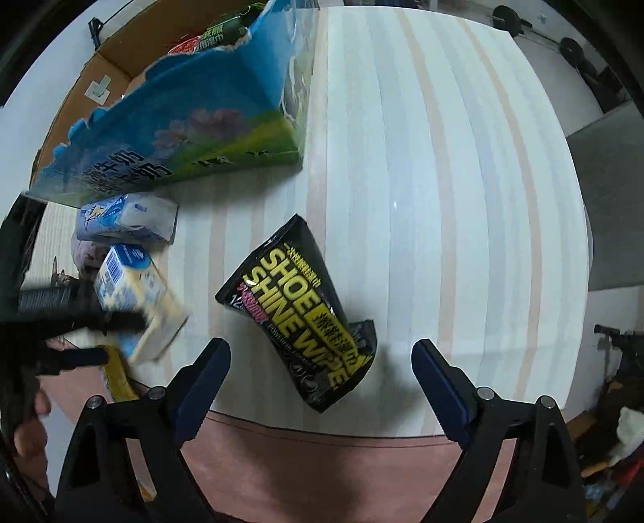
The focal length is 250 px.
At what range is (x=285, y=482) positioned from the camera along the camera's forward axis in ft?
0.51

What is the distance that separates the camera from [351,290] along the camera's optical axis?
153 mm

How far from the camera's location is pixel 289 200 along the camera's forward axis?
6.36 inches

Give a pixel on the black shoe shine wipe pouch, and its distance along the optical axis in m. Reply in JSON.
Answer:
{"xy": [299, 313], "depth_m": 0.134}

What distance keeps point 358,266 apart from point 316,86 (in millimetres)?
149

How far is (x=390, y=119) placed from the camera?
15.0 centimetres

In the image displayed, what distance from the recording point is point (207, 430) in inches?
6.67

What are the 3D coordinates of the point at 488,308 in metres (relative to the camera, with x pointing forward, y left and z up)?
(0.136, -0.111, -0.023)

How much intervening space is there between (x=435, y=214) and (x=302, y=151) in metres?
0.10

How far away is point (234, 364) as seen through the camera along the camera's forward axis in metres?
0.17

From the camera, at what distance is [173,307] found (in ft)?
0.56

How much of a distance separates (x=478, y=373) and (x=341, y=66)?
0.856 ft

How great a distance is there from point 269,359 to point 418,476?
154 mm

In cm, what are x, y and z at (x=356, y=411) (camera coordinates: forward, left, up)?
(15.0, -2.4, -9.4)

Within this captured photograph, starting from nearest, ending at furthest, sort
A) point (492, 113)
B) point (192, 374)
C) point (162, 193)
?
point (192, 374), point (492, 113), point (162, 193)

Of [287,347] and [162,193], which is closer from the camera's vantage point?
[287,347]

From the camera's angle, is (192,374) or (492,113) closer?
(192,374)

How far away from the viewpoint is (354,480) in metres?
0.15
